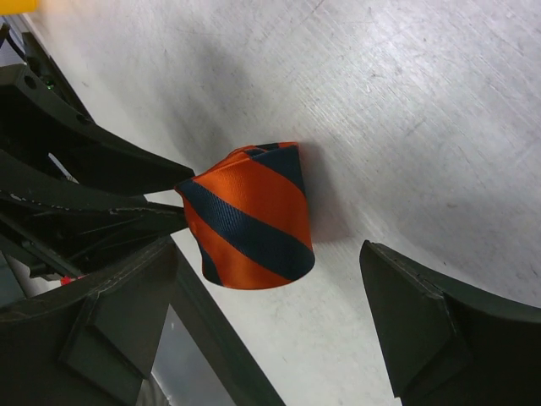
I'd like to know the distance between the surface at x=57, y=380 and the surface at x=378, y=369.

~7.7 in.

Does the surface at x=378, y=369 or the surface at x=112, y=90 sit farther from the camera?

The surface at x=112, y=90.

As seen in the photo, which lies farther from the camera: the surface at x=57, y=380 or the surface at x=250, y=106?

The surface at x=250, y=106.

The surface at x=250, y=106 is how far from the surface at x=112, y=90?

~7.9 in.

